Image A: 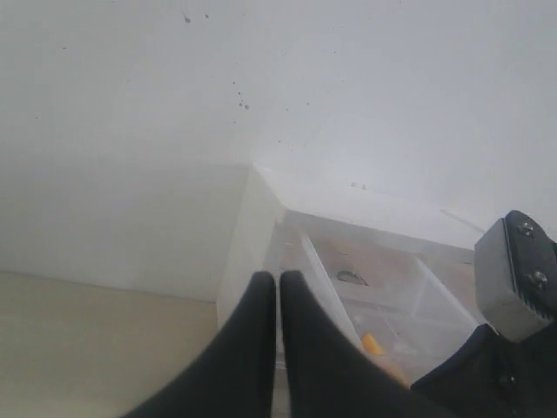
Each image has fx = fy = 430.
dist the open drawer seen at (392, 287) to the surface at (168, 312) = 34 cm.
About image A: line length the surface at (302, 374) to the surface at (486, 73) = 69 cm.
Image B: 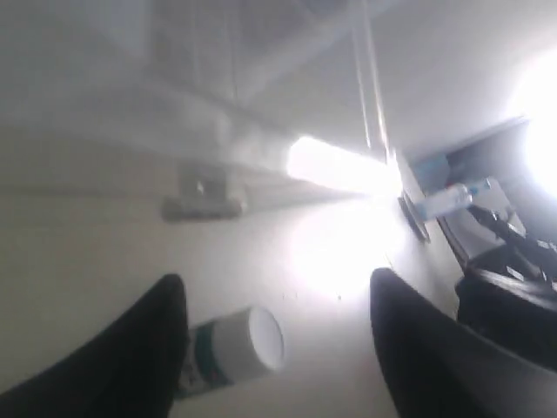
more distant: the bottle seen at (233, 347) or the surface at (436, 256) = The surface at (436, 256).
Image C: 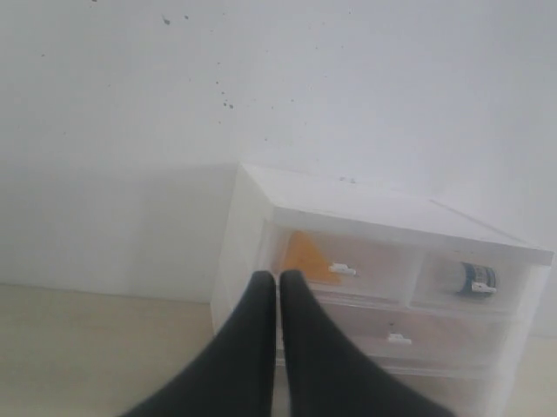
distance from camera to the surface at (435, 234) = 44 cm.
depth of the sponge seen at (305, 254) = 44 cm.
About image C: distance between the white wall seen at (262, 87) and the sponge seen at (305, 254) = 28 cm.
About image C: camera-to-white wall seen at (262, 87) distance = 61 cm.
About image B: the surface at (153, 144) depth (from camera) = 33 cm.
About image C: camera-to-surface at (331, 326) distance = 8 cm.
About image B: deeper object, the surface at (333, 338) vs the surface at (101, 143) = The surface at (333, 338).
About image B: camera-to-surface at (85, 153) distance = 27 cm.
